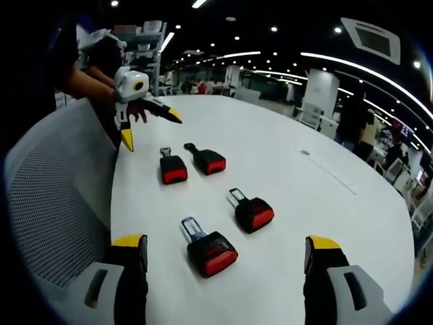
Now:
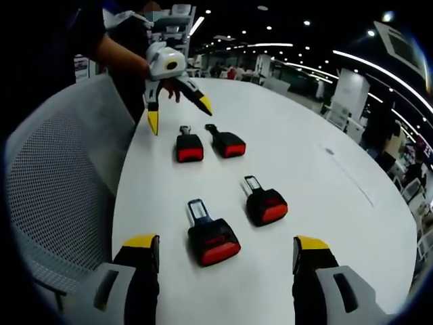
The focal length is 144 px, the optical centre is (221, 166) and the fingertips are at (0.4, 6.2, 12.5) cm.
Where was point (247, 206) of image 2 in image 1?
[236, 216]
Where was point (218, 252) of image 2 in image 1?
[219, 261]
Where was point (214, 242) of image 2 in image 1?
[213, 253]
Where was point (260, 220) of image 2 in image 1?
[251, 227]
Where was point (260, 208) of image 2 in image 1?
[248, 216]
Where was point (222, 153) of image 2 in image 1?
[205, 170]
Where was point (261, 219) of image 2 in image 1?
[251, 226]
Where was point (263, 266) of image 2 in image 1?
[262, 268]
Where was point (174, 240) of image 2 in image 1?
[174, 256]
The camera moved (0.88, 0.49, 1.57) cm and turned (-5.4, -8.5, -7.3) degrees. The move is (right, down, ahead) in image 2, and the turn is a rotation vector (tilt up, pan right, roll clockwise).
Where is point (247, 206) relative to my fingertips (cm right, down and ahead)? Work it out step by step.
In image 1: (236, 216)
Lens distortion: small
Without the rotation = (236, 216) rotated by (5.4, 8.5, 7.3) degrees = (252, 205)
Shift in x = 252 - 247 = 5 px, too small to triangulate
Estimated depth ≈ 20.4 cm
Right of the camera ≈ 4.0 cm
Down from the camera ≈ 5.8 cm
Offset = (right, down, depth) - fingertips = (4.0, 5.8, 20.4) - (0.4, 6.2, 12.5) = (3.6, -0.4, 7.9) cm
Between the fingers? no
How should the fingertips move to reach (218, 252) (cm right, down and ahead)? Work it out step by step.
In image 1: (219, 261)
Lens distortion: too large to triangulate
Estimated depth ≈ 13.5 cm
Right of the camera ≈ -0.2 cm
Down from the camera ≈ 9.2 cm
Offset = (right, down, depth) - fingertips = (-0.2, 9.2, 13.5) - (0.4, 6.2, 12.5) = (-0.6, 3.0, 1.0) cm
Between the fingers? no
